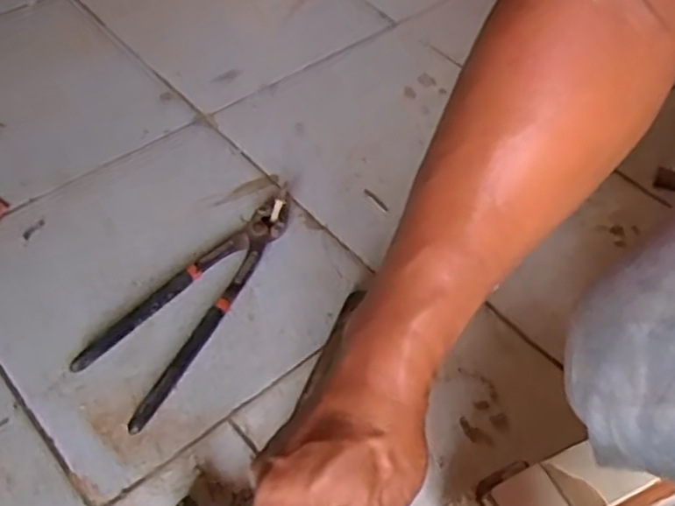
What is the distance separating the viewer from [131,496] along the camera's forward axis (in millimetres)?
491

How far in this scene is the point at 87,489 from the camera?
49.3 cm

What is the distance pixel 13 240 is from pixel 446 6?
2.034 feet

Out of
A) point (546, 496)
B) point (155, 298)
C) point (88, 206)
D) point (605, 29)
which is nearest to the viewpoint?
point (605, 29)

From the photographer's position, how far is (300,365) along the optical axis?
0.566 metres

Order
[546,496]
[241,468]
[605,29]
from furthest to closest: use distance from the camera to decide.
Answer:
[241,468], [546,496], [605,29]

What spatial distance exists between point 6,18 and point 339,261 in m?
0.536

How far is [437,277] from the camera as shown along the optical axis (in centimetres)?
33.2

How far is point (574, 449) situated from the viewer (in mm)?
395

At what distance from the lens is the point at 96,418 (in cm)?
52.6

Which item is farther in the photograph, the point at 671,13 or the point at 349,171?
the point at 349,171

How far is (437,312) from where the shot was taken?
1.087 feet

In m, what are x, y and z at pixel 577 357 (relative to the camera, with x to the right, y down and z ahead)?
(0.120, 0.052, 0.342)

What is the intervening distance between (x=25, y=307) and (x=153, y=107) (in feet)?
0.890

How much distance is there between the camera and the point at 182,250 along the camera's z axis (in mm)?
634

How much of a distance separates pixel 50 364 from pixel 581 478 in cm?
40.2

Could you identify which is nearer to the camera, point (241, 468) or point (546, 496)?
point (546, 496)

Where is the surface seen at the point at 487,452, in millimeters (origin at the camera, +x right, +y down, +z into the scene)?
(117, 155, 532)

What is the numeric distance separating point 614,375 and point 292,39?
0.649 metres

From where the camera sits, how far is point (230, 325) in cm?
58.5

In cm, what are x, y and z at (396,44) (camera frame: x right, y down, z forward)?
(7.4, -26.0, 85.2)

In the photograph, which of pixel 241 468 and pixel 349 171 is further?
pixel 349 171

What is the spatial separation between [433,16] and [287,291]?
1.589 ft
